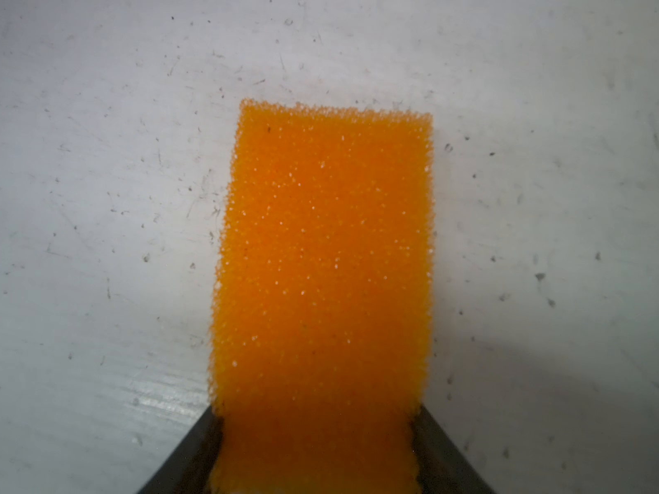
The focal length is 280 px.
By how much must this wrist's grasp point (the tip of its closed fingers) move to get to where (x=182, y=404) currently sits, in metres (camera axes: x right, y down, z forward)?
(-0.047, 0.004, 0.002)

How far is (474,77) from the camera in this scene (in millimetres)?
128

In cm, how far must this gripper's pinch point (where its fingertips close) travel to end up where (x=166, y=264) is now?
7.4

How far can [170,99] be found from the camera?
0.399 ft

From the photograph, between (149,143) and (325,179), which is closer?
(325,179)

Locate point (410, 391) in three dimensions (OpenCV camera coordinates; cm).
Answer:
(2.3, 3.9, 8.1)

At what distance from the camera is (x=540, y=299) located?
0.111m

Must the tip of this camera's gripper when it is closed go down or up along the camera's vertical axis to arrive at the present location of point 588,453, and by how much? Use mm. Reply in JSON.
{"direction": "down", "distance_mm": 19}

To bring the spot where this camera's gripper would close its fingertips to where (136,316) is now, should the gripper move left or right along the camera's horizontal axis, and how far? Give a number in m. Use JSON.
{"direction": "left", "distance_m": 0.068}

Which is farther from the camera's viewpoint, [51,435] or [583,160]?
[583,160]

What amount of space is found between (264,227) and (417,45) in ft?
0.362

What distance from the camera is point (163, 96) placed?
0.399 feet

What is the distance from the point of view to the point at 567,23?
0.441 feet

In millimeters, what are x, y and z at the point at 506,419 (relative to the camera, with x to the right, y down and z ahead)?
(63, 58, 104)

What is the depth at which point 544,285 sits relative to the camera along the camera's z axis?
112mm

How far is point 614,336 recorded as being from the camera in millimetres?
110

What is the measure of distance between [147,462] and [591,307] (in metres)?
0.171

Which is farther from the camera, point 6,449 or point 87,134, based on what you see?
point 87,134

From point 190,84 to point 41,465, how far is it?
149 mm

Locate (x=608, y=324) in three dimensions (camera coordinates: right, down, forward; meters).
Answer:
(0.105, 0.027, 0.111)

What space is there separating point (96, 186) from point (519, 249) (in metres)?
0.176

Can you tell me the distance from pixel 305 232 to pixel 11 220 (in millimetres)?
127

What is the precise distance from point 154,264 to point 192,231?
0.062 ft

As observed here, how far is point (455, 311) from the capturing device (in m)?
0.110

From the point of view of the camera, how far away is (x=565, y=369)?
107 mm
